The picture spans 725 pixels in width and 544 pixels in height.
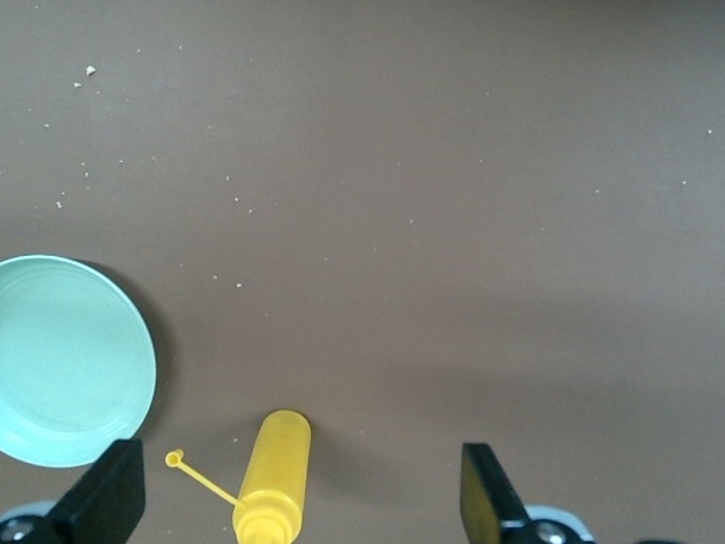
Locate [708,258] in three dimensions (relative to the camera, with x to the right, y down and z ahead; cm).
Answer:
(30.0, -1.2, 47.6)

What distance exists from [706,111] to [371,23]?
0.952 feet

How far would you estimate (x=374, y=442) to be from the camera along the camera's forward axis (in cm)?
50.9

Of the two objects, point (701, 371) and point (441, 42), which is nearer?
point (441, 42)

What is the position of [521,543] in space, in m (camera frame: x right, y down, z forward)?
(0.030, 0.052, 0.105)

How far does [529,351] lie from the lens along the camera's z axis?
491mm

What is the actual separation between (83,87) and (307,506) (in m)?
0.438

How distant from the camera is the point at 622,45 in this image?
1.476 feet

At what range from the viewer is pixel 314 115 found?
0.463 m

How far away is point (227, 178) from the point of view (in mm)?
473

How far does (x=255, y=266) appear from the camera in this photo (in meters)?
0.485

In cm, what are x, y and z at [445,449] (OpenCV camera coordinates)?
(7.7, 16.4, 50.7)

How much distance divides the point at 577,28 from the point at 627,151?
112 mm

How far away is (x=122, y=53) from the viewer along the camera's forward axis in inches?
18.00

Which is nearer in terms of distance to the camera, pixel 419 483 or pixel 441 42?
pixel 441 42

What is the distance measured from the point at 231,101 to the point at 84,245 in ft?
0.620

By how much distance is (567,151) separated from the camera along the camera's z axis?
46.4cm

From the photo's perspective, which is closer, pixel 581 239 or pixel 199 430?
pixel 581 239

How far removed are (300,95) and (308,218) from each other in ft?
0.348

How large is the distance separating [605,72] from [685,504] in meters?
0.398

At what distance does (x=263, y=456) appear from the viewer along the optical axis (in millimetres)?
423
